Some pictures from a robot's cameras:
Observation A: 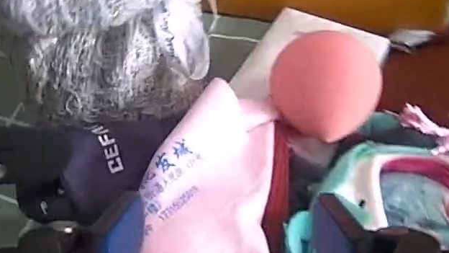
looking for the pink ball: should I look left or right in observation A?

right

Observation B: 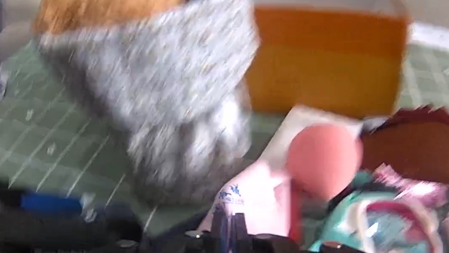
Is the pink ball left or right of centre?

right

